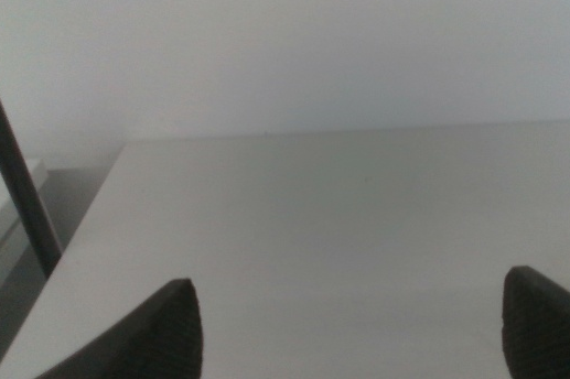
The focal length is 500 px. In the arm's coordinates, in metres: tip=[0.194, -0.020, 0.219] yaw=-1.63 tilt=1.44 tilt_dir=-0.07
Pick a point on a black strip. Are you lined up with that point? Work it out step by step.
Black strip: pixel (0, 134)
Spot straight below the gripper: below the picture
Gap right in the picture ~ -0.260 m
Gap up in the picture ~ 0.266 m
Picture right, in the arm's axes = (cos(yaw), sin(yaw)) = (cos(-1.63), sin(-1.63)) = (-0.059, -0.998)
Picture up, in the arm's axes = (-sin(yaw), cos(yaw)) = (0.998, -0.059)
Move = gap right * picture right + gap up * picture up = -0.260 * (-0.059, -0.998) + 0.266 * (0.998, -0.059) = (0.281, 0.244) m
Goal = tip + move = (0.194, -0.020) + (0.281, 0.244) = (0.475, 0.224) m
Distance to move = sqrt(0.281**2 + 0.244**2) = 0.372 m
Lined up (within 0.02 m)? 0.372 >= 0.02, so no
